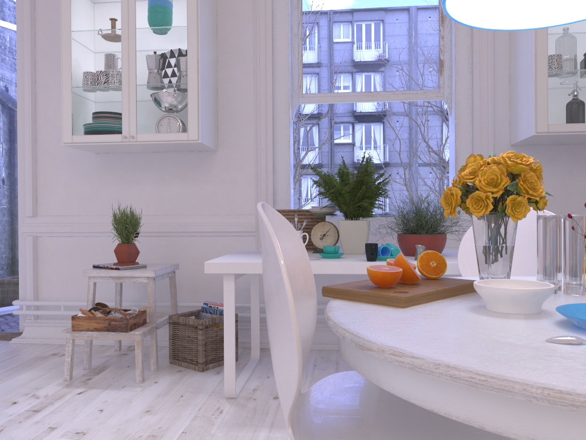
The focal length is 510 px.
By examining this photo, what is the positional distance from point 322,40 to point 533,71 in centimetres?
131

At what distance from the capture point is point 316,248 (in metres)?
2.87

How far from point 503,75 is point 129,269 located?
2.45m

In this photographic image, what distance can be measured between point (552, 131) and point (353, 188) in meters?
1.10

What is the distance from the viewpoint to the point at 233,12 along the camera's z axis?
322 centimetres

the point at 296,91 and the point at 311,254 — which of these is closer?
the point at 311,254

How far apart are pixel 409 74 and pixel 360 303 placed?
8.27 feet

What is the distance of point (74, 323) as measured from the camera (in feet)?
8.25

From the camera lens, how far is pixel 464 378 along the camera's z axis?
0.61 meters

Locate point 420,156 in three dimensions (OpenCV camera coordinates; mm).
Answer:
(1608, -795, 6382)

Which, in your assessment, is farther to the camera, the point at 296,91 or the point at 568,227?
the point at 296,91

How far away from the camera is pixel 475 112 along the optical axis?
10.1ft

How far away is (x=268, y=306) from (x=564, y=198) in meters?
2.75

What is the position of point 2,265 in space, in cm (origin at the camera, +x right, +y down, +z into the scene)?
(-240, 37, 418)

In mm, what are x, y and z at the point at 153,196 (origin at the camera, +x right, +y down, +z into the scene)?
(-901, -154, 3283)

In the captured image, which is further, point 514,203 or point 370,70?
point 370,70

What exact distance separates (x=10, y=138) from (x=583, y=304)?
176 inches

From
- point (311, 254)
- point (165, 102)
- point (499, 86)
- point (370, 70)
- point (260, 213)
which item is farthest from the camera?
point (370, 70)

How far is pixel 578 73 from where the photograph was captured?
264 cm

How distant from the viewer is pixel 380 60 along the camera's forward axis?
10.7 ft

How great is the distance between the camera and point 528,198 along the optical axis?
48.3 inches

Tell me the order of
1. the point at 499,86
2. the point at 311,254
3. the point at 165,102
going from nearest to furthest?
the point at 311,254 → the point at 165,102 → the point at 499,86

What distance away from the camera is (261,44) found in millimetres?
3197
